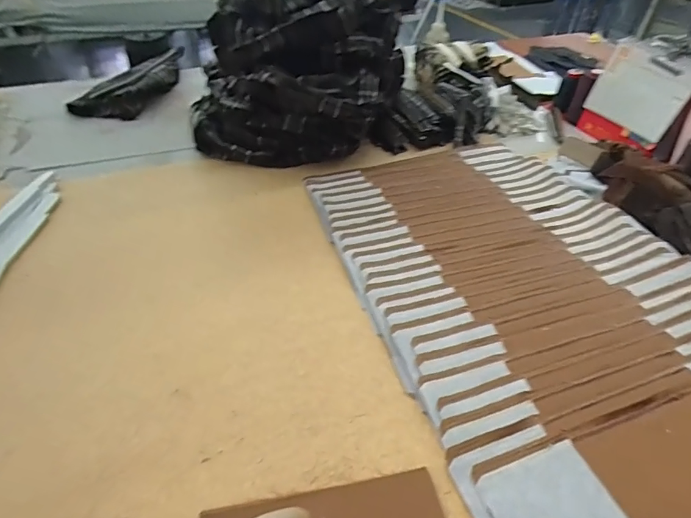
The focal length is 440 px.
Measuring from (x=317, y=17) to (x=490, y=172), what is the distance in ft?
1.27

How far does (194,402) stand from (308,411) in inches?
4.74

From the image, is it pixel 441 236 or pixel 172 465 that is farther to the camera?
pixel 441 236

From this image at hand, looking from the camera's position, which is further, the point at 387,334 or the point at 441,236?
the point at 441,236

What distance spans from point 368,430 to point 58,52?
2.71 m

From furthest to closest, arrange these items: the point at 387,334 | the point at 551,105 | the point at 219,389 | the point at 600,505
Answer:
the point at 551,105 → the point at 387,334 → the point at 219,389 → the point at 600,505

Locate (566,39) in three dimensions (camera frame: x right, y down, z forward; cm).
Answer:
(69.1, -68.9, 138.8)

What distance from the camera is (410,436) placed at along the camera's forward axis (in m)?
0.44

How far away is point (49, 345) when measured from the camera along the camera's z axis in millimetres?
518

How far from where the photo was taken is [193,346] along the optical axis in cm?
54.3

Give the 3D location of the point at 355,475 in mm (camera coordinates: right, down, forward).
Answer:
(9, 202, 413)

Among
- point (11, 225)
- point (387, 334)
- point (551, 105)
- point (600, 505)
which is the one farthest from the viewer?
point (551, 105)

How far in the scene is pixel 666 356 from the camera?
19.99 inches

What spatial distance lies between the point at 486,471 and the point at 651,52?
78.5cm

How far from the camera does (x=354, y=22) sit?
67.8 centimetres

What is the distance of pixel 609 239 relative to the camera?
2.112 ft

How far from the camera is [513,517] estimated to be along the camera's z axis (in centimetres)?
38.3

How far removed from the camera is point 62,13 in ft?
4.83

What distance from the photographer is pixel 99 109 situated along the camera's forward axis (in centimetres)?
86.9

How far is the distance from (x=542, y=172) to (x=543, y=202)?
0.08 meters

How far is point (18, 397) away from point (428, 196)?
0.60m

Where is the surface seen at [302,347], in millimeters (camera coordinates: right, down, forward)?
(-51, 103, 520)

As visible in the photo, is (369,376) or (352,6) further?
(352,6)
